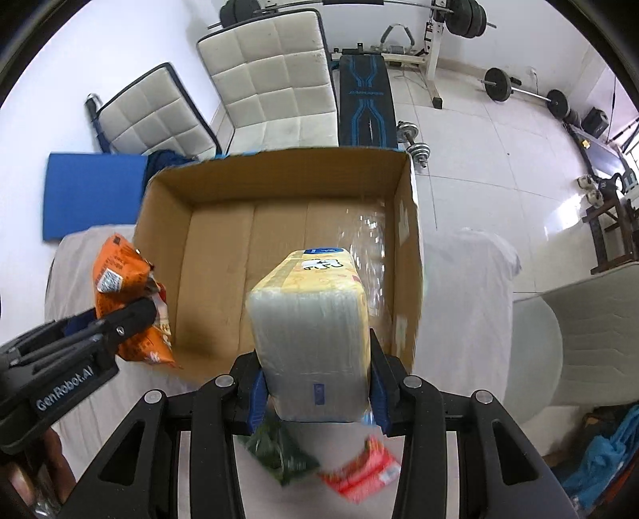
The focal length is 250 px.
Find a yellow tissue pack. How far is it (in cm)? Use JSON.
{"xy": [307, 310], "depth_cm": 7.5}
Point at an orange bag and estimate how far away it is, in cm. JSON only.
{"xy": [123, 276], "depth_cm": 11.2}
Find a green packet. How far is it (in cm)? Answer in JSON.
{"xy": [278, 453], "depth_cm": 25.5}
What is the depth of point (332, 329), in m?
0.076
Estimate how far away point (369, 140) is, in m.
1.062
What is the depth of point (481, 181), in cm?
105.2
